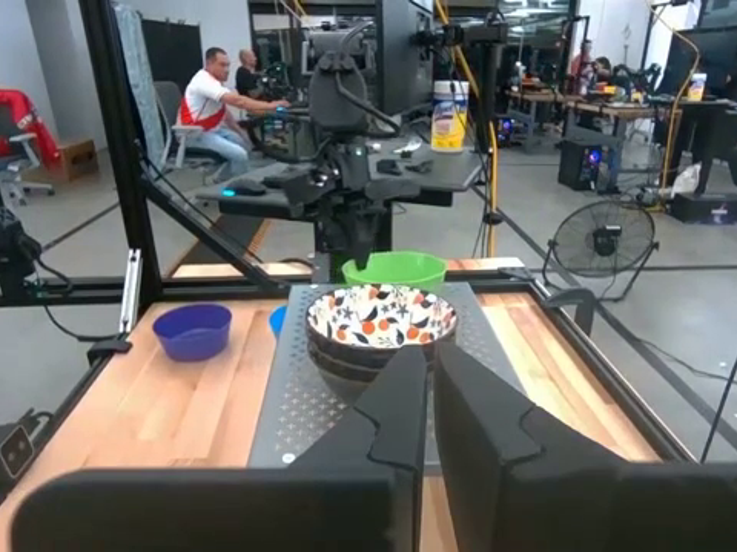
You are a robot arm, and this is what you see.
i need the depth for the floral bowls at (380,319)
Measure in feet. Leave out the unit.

1.4

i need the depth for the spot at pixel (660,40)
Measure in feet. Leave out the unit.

16.4

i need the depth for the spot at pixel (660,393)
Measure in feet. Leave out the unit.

6.7

